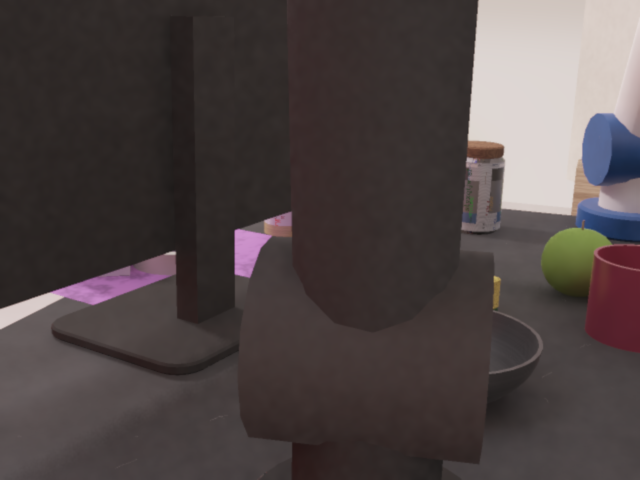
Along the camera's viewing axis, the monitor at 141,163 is 68 cm out.
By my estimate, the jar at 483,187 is 108 cm from the camera.
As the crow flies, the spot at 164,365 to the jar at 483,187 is 57 cm.
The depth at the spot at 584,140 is 115 cm.
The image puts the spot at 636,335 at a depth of 72 cm.
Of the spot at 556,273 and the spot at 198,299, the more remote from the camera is the spot at 556,273.
